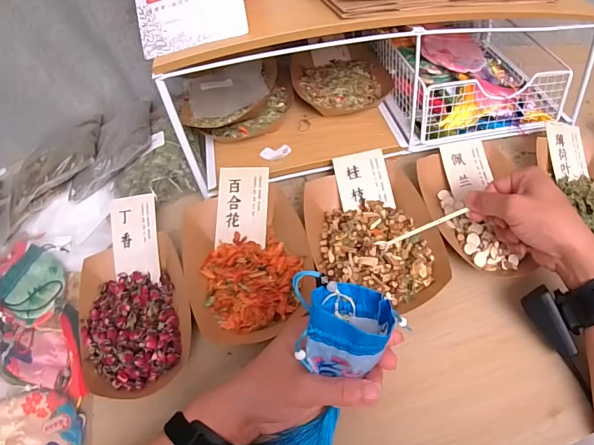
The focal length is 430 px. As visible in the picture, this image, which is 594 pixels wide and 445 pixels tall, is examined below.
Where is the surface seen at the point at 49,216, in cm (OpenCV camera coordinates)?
(-32.7, -1.4, 49.5)

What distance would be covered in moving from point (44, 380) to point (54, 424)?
4.8cm

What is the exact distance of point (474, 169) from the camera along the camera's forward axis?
1.486ft

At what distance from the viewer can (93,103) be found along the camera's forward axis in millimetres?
592

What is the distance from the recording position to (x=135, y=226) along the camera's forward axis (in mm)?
438

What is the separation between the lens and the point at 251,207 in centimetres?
45.4

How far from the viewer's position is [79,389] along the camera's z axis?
36.6 centimetres

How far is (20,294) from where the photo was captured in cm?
41.7

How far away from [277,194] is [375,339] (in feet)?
0.766

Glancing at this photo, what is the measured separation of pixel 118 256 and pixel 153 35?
0.761 feet

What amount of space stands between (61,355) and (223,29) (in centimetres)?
35.7

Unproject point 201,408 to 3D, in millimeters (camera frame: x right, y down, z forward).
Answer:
(-74, 137, 293)

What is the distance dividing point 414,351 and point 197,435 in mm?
203

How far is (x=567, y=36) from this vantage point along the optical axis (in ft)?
2.012

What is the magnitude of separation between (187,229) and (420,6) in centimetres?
32.0

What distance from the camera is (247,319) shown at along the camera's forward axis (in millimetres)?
384

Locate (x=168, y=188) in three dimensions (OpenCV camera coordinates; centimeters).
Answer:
(-15.5, -4.2, 49.9)

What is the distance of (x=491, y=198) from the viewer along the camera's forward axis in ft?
1.121
